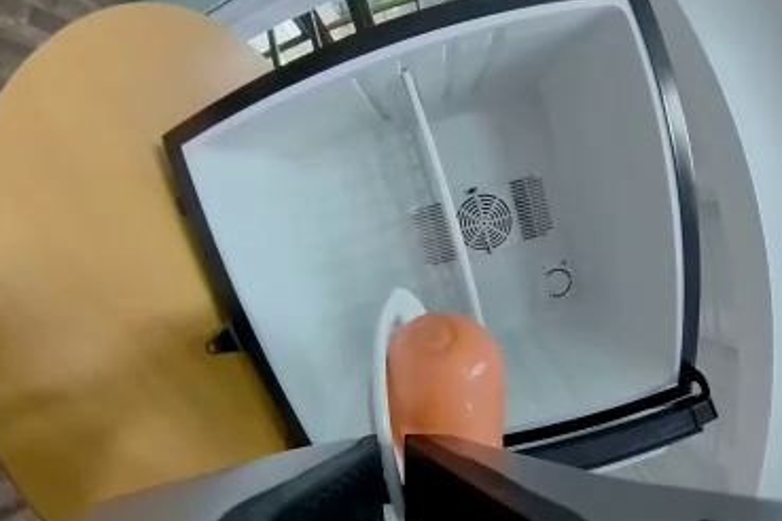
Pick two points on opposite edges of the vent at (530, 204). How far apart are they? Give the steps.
Real span ≈ 8.4 cm
Endpoints: (524, 179), (537, 235)
Span in pixels = sqrt((537 - 524)^2 + (235 - 179)^2) = 57 px
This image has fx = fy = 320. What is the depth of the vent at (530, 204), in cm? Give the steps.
Distance from the camera = focal length * real span / span in pixels = 320 * 8.4 / 57 = 47.2 cm
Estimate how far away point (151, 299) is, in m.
0.245
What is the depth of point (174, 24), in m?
0.314
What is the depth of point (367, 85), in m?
0.260
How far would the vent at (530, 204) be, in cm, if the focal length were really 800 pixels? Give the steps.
Distance from the camera = focal length * real span / span in pixels = 800 * 8.4 / 57 = 117.9 cm
